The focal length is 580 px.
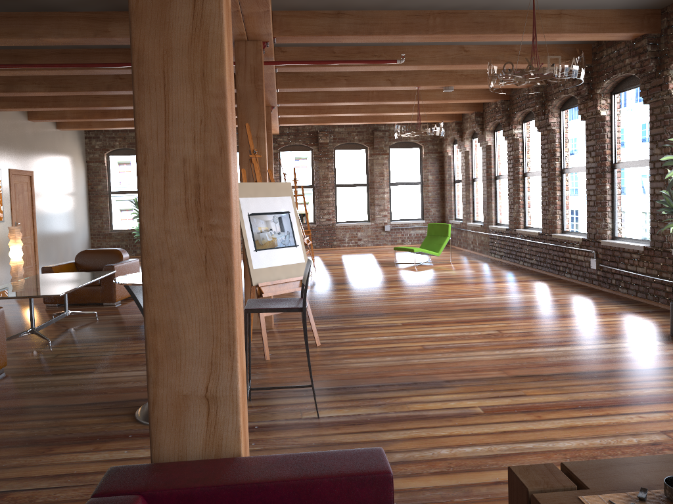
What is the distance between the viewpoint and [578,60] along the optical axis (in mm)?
4737

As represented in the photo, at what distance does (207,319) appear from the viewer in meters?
1.86

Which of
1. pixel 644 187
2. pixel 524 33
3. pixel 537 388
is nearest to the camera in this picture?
pixel 537 388

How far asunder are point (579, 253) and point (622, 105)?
2.21m

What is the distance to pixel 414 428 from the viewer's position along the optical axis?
3.50 meters

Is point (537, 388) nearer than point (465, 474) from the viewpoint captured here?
No

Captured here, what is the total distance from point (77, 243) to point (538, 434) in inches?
515

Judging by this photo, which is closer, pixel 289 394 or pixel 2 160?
pixel 289 394

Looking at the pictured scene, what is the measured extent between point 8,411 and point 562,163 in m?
8.31

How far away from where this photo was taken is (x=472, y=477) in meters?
2.87

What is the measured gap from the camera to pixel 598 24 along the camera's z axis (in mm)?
6467

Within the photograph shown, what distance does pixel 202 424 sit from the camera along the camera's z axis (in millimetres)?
1868

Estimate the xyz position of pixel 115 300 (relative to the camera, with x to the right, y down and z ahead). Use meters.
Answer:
(-3.05, 1.04, 8.04)

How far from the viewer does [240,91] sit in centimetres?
615

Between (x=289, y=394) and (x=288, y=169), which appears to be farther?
(x=288, y=169)

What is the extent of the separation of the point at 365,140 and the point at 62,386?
11.9 m

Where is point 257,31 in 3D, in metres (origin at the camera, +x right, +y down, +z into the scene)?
(-0.79, -1.94, 5.80)

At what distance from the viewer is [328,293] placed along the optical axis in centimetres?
854

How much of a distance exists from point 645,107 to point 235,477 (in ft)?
23.8

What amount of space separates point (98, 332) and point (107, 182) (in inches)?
377

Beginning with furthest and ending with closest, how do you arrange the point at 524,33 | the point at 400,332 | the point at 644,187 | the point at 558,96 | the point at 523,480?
the point at 558,96 > the point at 644,187 > the point at 524,33 > the point at 400,332 > the point at 523,480

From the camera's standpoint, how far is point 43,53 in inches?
289

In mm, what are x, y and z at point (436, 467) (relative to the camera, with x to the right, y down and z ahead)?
(510, 1244, 2984)
